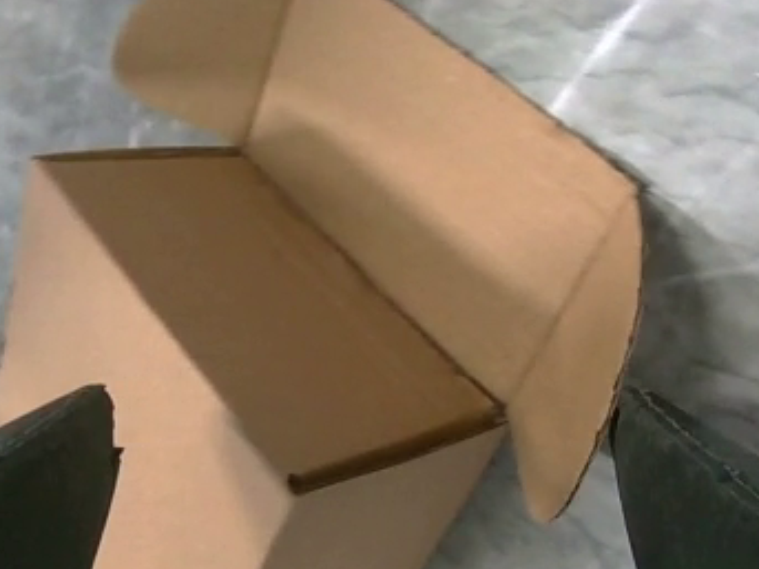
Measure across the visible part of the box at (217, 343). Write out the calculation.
Actual size ≈ 12.4 cm
Opposite edges: (25, 206), (455, 513)
Size in the image = √((455 - 25)² + (513 - 206)²) = 528 px
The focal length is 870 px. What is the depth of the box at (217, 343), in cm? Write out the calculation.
Depth = focal length · actual size / size in the image = 870 · 12.4 / 528 = 20.4 cm
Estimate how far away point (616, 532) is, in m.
0.179
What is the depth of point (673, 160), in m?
0.159
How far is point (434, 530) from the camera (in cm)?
20.3
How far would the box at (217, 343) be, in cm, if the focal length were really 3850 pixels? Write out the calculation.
Depth = focal length · actual size / size in the image = 3850 · 12.4 / 528 = 90.4 cm
